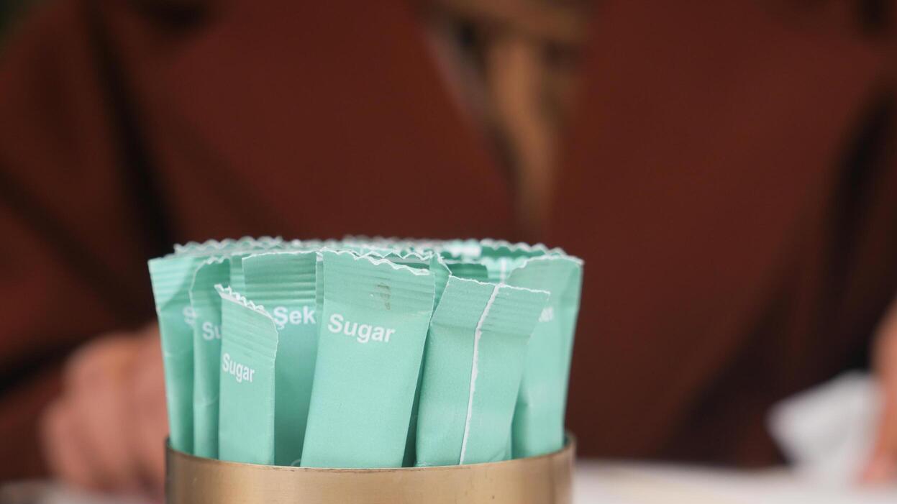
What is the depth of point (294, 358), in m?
0.62
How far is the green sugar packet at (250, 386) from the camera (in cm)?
61.9
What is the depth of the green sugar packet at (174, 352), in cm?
64.0
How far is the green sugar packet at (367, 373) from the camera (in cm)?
61.5
